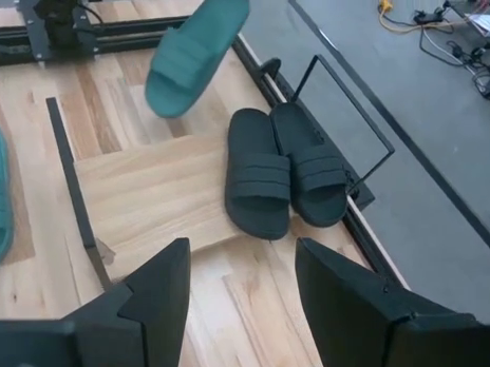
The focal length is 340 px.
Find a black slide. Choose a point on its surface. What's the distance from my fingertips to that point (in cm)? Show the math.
Where the fingertips would meet: pixel (245, 249), depth ≈ 10.9 cm
Black slide: pixel (258, 168), depth ≈ 51.1 cm
Forward = object depth − fingertip depth = 51.1 − 10.9 = 40.2 cm
Right of the fingertips ≈ 5.8 cm
Down from the fingertips ≈ -5.2 cm
Distance = √(forward² + right² + down²) = √(40.2² + 5.8² + (-5.2)²) = 40.9 cm
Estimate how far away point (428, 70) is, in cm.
244.6
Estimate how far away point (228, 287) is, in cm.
51.3
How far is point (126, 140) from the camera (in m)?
0.617
